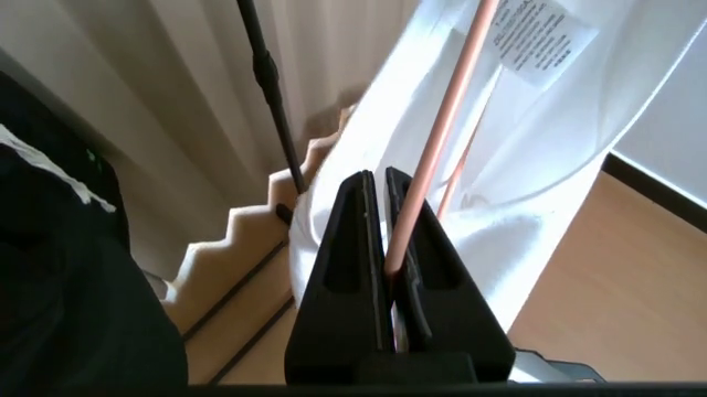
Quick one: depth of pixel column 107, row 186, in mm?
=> about 578 mm
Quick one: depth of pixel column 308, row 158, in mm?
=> about 1396 mm
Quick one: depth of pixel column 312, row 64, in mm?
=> about 1050 mm
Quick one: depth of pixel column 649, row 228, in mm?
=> about 1222 mm
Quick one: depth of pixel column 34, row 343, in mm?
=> about 307 mm
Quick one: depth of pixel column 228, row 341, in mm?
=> about 1119 mm
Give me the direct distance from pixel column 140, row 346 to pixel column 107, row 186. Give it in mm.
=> about 281 mm
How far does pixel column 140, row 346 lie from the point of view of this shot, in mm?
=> about 436 mm
